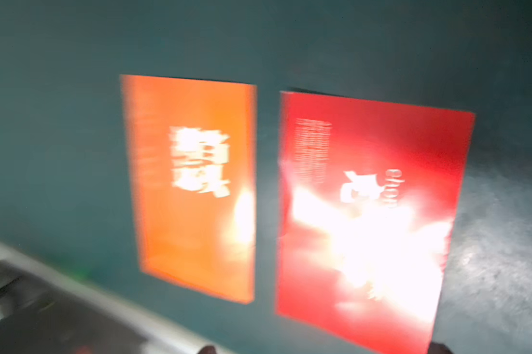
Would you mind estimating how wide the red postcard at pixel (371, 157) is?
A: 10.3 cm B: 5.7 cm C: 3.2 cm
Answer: A: 10.3 cm
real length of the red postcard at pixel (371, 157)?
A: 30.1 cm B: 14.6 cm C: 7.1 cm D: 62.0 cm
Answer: B: 14.6 cm
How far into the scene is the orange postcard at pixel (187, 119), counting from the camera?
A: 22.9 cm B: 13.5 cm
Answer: A: 22.9 cm
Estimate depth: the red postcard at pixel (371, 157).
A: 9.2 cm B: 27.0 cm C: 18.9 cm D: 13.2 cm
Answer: C: 18.9 cm
